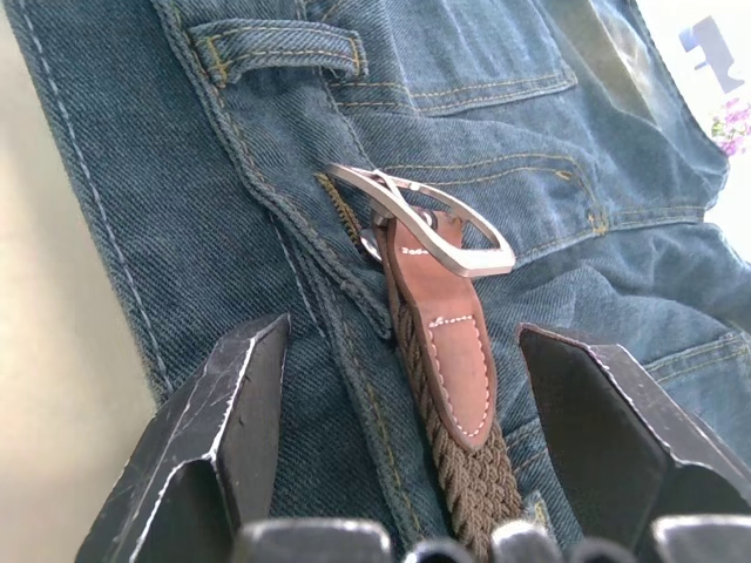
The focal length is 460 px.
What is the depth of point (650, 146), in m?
0.27
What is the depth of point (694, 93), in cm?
39.2
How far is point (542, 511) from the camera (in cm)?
10.8
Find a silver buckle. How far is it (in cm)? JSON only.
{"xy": [467, 263], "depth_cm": 9.7}
